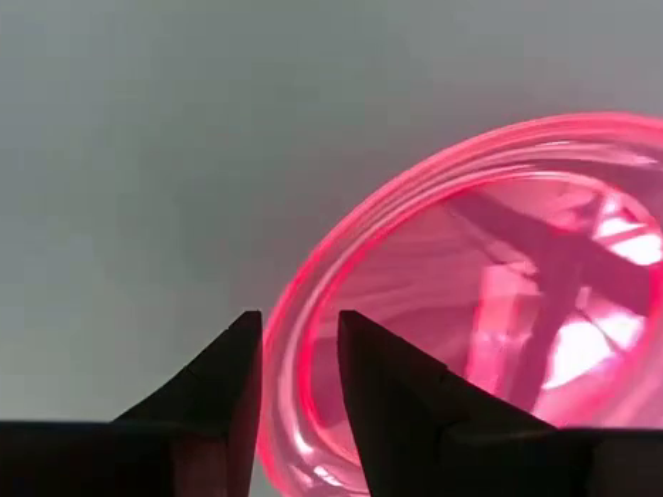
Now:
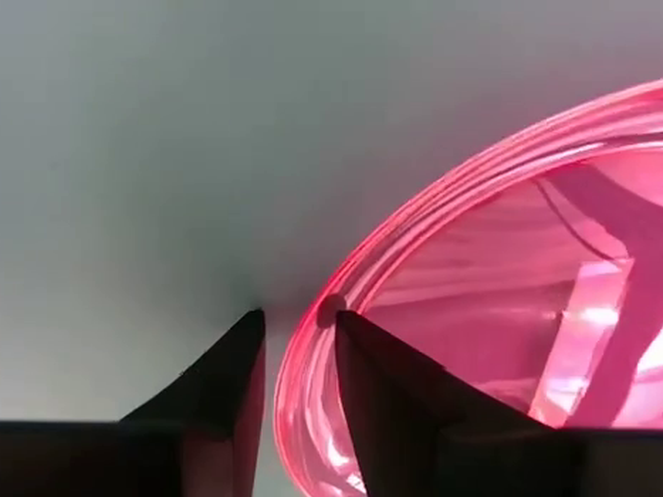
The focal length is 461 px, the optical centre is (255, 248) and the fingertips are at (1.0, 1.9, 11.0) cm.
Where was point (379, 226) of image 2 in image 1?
[326, 237]
